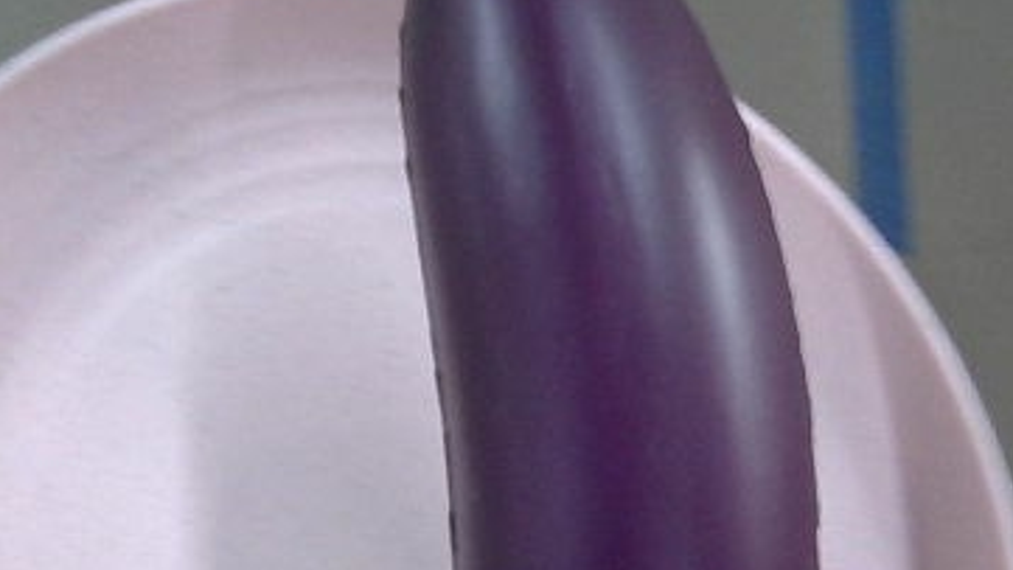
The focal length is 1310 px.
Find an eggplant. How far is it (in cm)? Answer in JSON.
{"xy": [601, 414], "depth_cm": 13.2}
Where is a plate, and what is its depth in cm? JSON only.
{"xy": [57, 498], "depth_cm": 25.4}
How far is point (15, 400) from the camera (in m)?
0.254
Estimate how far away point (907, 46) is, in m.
0.248
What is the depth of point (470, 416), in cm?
14.0
